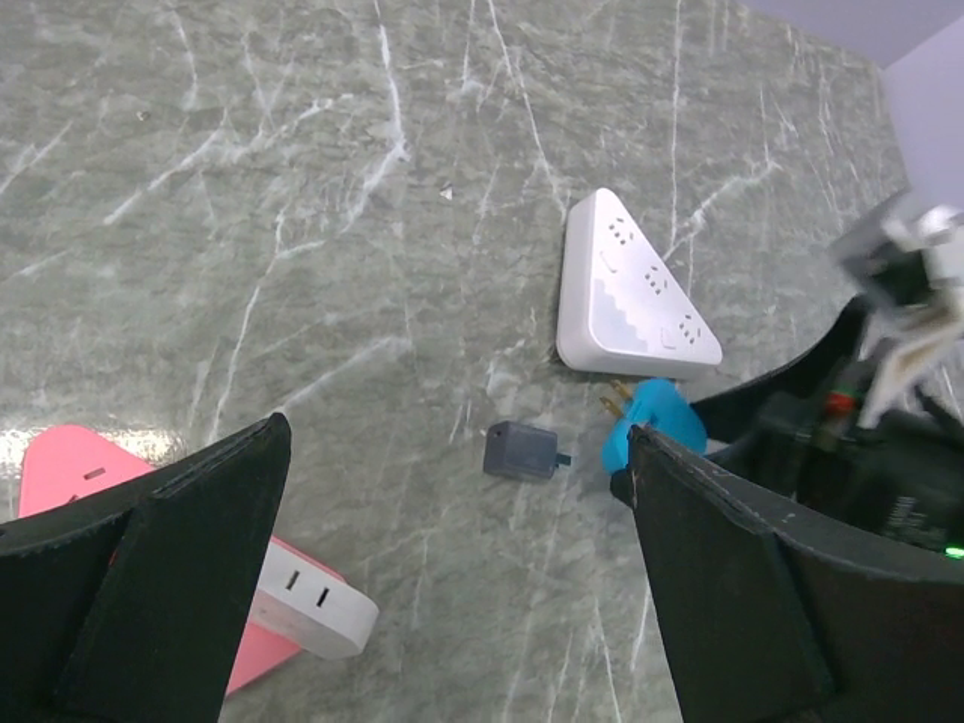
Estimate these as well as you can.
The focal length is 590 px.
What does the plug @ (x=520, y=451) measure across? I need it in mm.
About 27 mm, judging by the image.
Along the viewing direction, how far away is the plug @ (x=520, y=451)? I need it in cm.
It's roughly 33.4 cm from the lens.
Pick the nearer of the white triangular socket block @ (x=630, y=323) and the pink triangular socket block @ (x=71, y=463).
That would be the pink triangular socket block.
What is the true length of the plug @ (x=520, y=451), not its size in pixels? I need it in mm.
Best guess, 52 mm.
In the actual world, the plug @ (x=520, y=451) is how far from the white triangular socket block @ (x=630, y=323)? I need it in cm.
My estimate is 11.1 cm.
